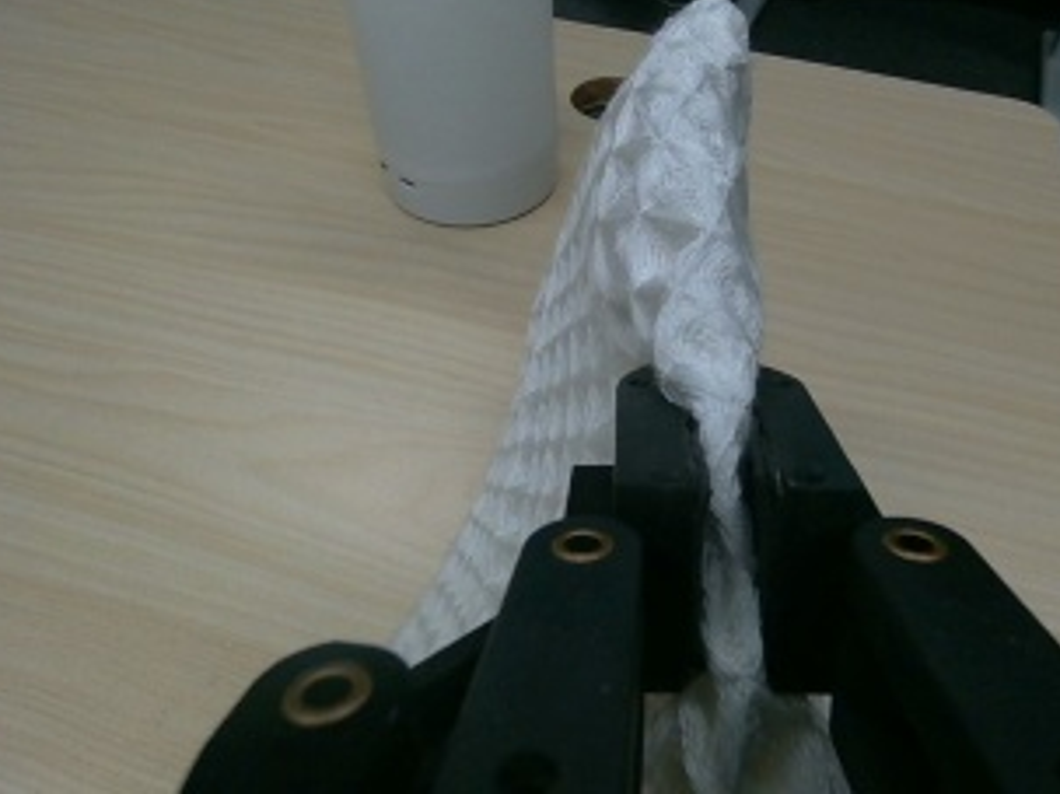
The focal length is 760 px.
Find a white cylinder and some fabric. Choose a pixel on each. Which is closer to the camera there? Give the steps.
White cylinder: pixel (449, 12), depth ≈ 27.5 cm
Fabric: pixel (648, 295), depth ≈ 10.0 cm
Compare the depths: 10.0 < 27.5
Closer to the camera: fabric
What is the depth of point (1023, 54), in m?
1.890
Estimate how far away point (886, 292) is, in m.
0.333
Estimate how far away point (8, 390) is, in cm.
27.4
